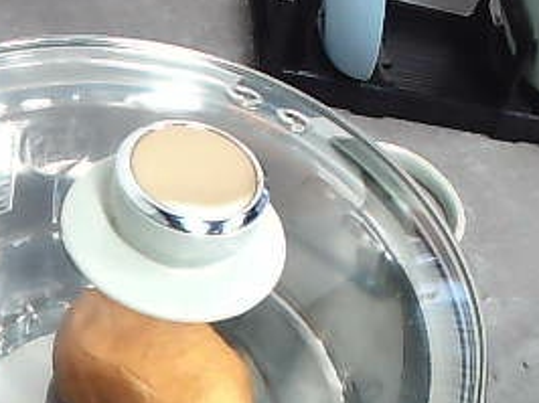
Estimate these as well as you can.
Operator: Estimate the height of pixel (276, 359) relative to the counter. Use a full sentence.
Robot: Pixel (276, 359) is 44 millimeters above the counter.
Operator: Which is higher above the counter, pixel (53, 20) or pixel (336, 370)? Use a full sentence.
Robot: The one that's higher is pixel (336, 370).
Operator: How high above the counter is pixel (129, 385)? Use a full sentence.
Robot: Measured up from the counter, pixel (129, 385) is at 102 millimeters.
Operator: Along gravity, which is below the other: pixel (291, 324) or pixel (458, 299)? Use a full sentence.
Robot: The one that's lower is pixel (291, 324).
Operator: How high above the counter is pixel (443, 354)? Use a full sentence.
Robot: Relative to the counter, the height of pixel (443, 354) is 130 millimeters.
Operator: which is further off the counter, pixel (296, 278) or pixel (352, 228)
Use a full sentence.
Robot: The one that's higher is pixel (352, 228).
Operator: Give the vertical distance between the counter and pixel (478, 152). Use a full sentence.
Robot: Pixel (478, 152) is 0 millimeters above the counter.
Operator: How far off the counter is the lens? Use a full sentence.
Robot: The lens's height over the counter is 395 millimeters.
